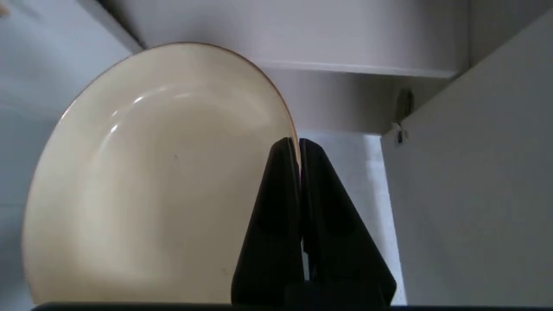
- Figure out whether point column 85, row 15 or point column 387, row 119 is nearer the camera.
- point column 85, row 15
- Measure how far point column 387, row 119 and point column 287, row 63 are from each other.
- 0.367 meters
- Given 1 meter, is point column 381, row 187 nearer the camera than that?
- yes
